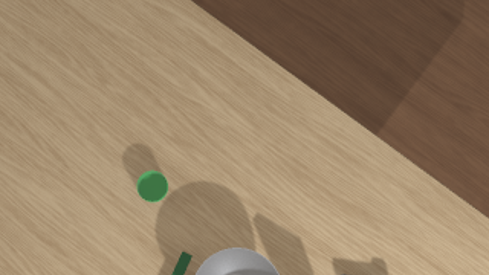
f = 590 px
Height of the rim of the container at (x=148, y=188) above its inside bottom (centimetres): 2.6
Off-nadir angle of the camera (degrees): 11
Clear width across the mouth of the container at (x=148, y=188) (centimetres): 5.4
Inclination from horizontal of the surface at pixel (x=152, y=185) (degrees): 1
